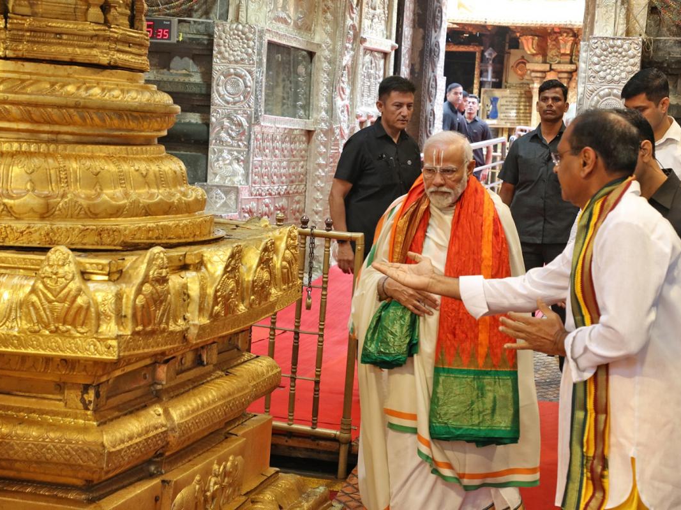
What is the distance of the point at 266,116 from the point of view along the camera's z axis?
8.19 metres

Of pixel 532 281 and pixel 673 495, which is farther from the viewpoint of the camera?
pixel 532 281

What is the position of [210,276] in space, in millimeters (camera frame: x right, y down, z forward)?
(-296, 50, 2207)

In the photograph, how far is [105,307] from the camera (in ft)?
6.34

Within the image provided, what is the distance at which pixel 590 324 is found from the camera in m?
2.37

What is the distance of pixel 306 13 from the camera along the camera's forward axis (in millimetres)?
9075

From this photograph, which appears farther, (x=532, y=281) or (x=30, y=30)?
(x=532, y=281)

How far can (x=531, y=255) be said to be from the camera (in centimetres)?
547

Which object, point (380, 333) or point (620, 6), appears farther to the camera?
point (620, 6)

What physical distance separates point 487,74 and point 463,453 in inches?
832

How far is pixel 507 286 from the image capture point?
2.80 metres

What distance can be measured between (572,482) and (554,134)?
3.36 meters

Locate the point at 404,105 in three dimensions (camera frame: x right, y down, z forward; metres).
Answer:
(0.33, -0.78, 5.06)

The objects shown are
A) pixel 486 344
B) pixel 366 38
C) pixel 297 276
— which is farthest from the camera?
pixel 366 38

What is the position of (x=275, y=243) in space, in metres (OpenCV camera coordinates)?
(-0.17, -0.03, 2.58)

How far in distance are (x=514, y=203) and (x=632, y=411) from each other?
3214 millimetres

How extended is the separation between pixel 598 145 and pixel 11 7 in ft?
4.74

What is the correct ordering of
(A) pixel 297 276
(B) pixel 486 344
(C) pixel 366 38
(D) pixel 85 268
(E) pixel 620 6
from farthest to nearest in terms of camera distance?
(C) pixel 366 38 > (E) pixel 620 6 > (B) pixel 486 344 > (A) pixel 297 276 > (D) pixel 85 268

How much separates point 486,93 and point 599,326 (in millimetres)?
21703

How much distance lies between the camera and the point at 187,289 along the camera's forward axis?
2.16m

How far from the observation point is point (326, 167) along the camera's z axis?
9.42 meters

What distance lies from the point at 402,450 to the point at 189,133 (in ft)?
16.6

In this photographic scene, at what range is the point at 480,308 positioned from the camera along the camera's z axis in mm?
2801
